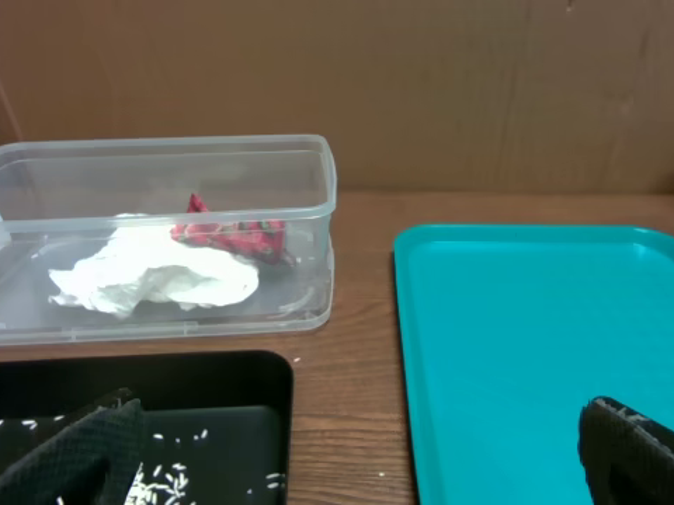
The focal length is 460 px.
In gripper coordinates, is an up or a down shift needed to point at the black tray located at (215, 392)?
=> Go down.
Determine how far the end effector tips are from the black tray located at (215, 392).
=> Distance is 22.8 cm.
